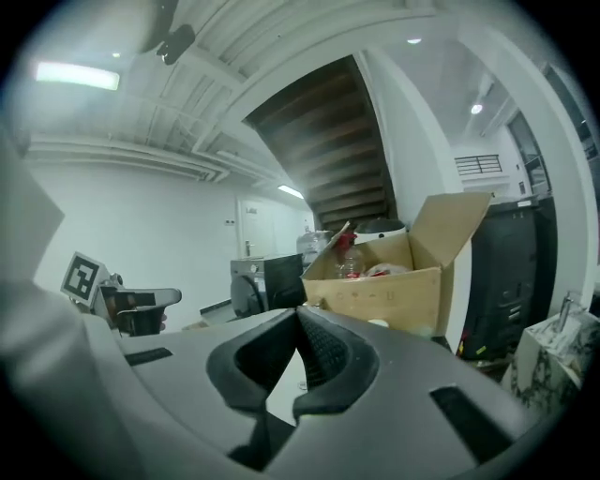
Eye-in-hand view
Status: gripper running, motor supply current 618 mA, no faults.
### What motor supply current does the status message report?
618 mA

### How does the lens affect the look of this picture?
It looks like a fisheye view, with curved lines and dark corners.

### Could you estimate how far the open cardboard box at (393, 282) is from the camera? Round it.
Looks like 0.4 metres.

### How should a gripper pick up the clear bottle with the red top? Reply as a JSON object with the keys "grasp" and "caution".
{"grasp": "close gently around the clear body from above", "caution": "avoid hitting the raised cardboard flaps and do not squeeze hard"}

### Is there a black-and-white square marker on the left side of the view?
Yes, there is.

